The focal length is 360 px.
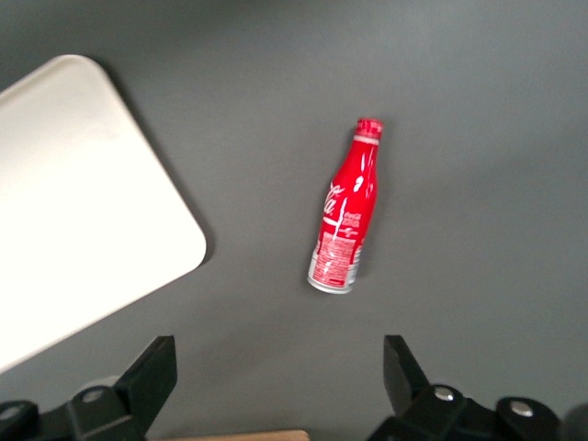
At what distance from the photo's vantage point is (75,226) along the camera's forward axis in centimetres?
42.2

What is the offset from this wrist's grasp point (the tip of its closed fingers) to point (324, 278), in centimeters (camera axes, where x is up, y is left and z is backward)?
(-0.9, -3.8, -22.9)

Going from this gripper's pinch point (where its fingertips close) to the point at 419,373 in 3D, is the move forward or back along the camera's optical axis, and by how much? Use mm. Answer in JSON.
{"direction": "back", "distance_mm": 46}

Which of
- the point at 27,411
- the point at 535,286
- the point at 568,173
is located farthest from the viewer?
the point at 535,286

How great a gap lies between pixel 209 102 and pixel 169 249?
179mm

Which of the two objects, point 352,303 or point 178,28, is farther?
point 352,303

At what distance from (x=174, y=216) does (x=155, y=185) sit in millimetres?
42

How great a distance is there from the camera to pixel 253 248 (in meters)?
0.42

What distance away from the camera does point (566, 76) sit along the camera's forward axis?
381mm

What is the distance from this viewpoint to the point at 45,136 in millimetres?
400

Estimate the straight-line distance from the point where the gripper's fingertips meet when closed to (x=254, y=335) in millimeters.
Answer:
313

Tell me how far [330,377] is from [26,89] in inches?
19.53

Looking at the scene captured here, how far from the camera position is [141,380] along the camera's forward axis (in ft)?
0.37

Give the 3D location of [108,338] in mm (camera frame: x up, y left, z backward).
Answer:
(-152, 245, -454)

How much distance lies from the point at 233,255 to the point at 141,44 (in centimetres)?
25.5

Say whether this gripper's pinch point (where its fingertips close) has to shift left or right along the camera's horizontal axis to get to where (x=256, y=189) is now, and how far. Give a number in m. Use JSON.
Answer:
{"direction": "left", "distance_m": 0.038}

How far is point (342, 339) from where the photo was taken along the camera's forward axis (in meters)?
0.45

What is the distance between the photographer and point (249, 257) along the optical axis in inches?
16.85

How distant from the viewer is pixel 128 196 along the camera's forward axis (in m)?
0.41

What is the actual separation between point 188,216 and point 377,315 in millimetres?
260

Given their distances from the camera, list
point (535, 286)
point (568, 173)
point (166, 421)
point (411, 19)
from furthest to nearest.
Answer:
point (166, 421), point (535, 286), point (568, 173), point (411, 19)

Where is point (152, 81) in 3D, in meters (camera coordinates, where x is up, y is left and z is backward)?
(0.154, 0.159, -0.386)

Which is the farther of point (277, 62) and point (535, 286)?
point (535, 286)

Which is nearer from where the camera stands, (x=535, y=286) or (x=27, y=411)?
(x=27, y=411)

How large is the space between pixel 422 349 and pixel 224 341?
0.831ft

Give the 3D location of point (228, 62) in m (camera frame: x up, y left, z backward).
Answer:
(0.172, 0.076, -0.381)

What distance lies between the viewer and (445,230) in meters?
0.42
